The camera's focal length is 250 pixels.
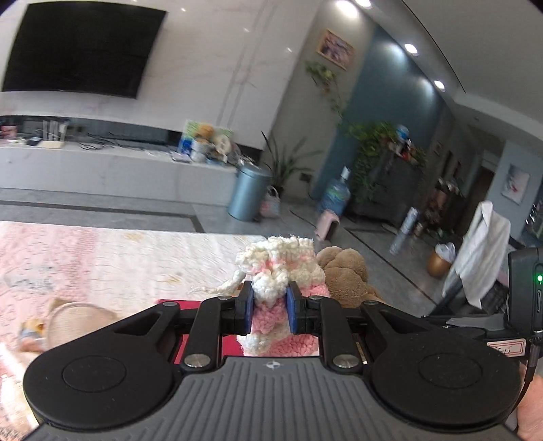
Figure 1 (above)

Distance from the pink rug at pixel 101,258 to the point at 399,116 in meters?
3.40 m or so.

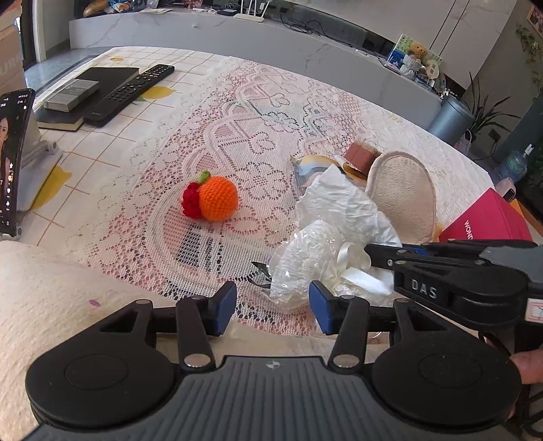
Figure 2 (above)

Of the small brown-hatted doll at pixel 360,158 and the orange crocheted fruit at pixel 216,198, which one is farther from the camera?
The small brown-hatted doll is further.

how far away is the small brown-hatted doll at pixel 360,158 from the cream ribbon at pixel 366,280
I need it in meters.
Just about 0.17 m.

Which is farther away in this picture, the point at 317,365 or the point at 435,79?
The point at 435,79, by depth.

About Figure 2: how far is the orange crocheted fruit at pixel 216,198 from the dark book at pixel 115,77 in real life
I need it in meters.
I get 0.37 m.

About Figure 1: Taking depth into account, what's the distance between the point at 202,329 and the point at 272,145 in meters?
Just about 2.26 m.

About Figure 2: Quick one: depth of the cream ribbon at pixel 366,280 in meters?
0.17 m.

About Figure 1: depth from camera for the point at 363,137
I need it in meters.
It's 2.50 m away.

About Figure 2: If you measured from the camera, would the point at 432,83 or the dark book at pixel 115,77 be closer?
the dark book at pixel 115,77

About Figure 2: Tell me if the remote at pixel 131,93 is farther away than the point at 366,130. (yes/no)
no

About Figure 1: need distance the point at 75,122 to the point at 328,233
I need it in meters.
Close to 2.15 m.

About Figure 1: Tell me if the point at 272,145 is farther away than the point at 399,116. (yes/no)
no

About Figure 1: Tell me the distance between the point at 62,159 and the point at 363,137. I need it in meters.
Roughly 2.74 m in a straight line.

